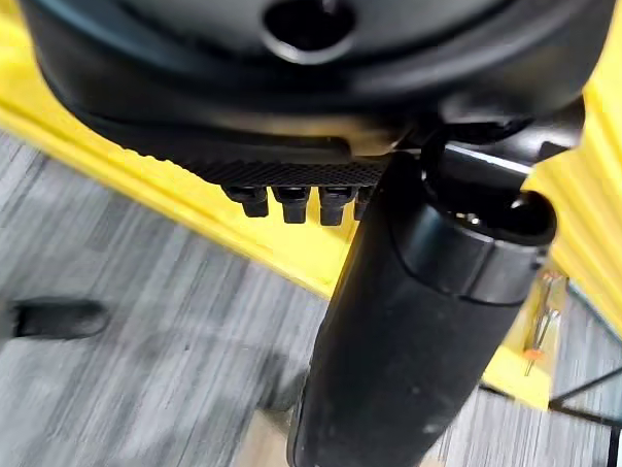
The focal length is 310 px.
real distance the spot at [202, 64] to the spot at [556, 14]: 5 centimetres
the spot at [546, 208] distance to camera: 7 centimetres
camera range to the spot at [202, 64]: 5 centimetres
